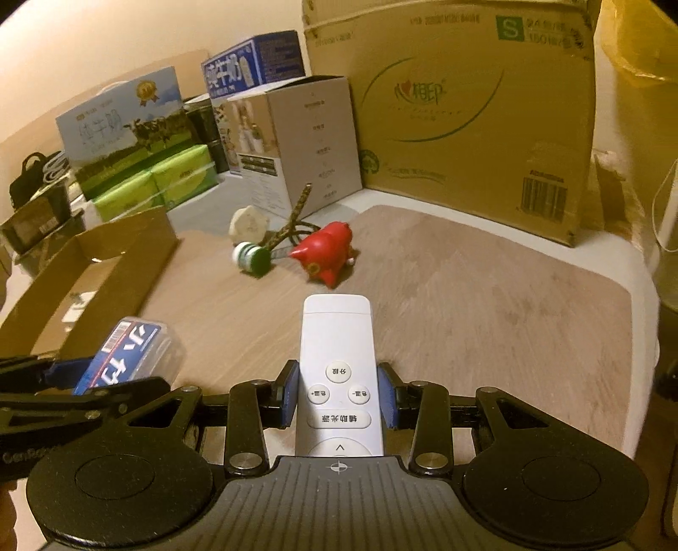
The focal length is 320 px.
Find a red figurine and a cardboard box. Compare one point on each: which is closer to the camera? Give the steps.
Red figurine: at (323, 253), depth: about 29.2 cm
Cardboard box: at (293, 129), depth: about 35.2 cm
Compare the depths: 29.2 < 35.2
Answer: red figurine
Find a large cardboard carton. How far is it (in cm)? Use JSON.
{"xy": [100, 289], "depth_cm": 25.4}
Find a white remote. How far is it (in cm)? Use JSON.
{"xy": [337, 404], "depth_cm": 12.5}
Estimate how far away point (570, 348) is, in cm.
20.2
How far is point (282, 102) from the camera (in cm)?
32.6
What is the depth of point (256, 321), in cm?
28.2
